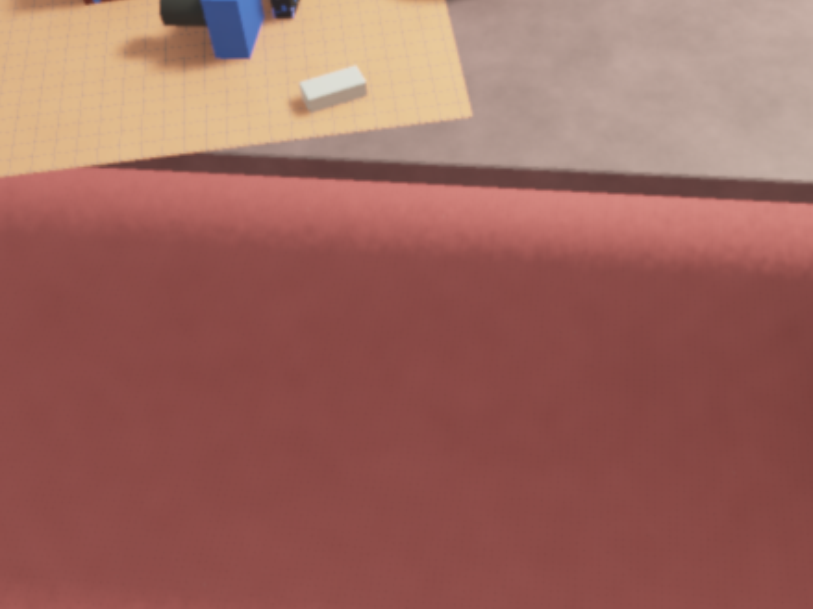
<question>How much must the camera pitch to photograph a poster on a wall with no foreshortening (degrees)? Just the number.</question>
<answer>50</answer>
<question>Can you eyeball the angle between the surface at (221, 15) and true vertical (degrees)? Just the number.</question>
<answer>0</answer>
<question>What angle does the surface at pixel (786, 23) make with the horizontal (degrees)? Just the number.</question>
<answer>0</answer>
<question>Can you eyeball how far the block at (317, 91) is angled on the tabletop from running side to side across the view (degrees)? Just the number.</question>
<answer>22</answer>
